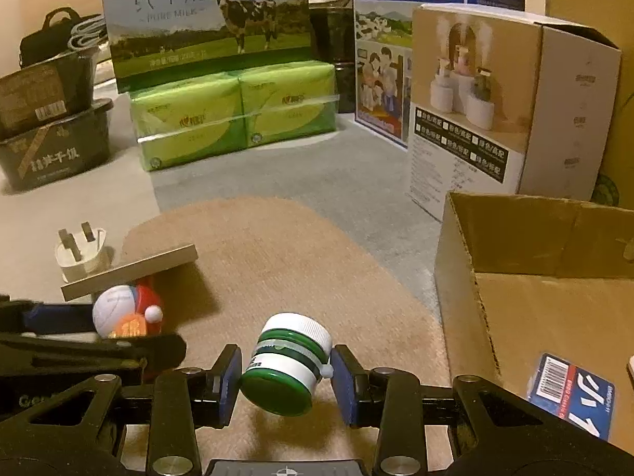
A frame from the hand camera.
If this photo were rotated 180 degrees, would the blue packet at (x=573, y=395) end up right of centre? no
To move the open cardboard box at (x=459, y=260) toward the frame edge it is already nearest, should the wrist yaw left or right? left
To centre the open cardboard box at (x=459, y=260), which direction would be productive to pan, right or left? right
